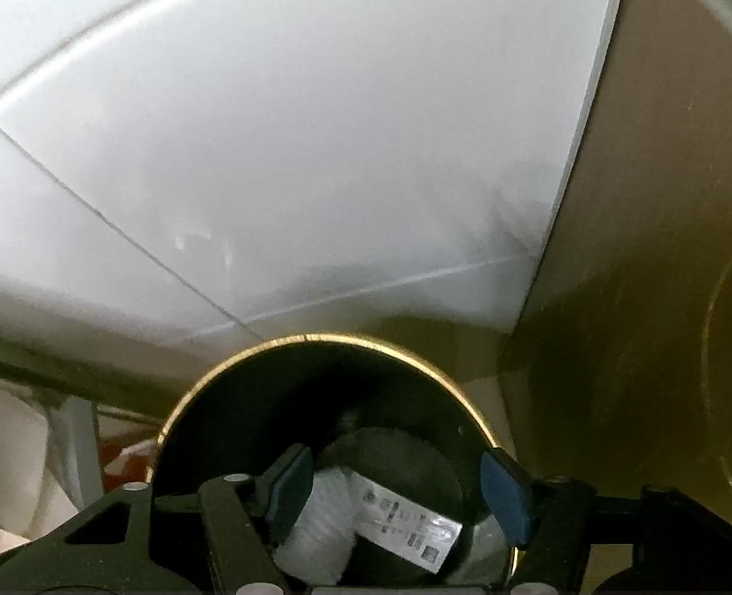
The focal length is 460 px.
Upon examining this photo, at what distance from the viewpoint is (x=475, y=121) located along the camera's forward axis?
0.18m

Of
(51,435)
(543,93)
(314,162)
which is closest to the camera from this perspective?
(543,93)

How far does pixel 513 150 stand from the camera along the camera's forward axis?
200mm

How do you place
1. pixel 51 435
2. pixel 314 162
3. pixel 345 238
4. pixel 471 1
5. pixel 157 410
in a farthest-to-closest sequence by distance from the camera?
pixel 157 410 → pixel 51 435 → pixel 345 238 → pixel 314 162 → pixel 471 1

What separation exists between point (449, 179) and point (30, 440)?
1.179 ft

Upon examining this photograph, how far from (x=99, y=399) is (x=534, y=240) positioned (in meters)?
0.39

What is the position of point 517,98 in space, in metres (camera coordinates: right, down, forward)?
(0.059, -0.082, 0.168)

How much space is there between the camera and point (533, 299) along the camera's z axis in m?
0.36

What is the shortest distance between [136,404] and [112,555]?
1.439 feet

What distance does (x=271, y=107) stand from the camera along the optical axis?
6.27 inches

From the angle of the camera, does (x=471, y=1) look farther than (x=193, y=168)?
No

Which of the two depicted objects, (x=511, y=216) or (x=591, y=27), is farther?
(x=511, y=216)

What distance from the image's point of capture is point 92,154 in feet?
0.51

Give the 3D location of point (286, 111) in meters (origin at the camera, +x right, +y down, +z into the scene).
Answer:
(-0.030, -0.070, 0.163)

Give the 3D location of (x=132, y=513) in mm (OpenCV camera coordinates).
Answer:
(-44, 38, 70)

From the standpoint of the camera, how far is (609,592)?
1.81 inches

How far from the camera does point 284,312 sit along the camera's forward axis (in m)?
0.33

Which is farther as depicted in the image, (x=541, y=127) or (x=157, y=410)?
(x=157, y=410)

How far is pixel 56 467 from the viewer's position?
0.29m

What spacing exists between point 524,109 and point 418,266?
0.469ft

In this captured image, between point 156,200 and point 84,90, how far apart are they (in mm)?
72

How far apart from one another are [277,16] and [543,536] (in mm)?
152

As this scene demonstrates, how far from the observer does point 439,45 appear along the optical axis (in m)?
0.14
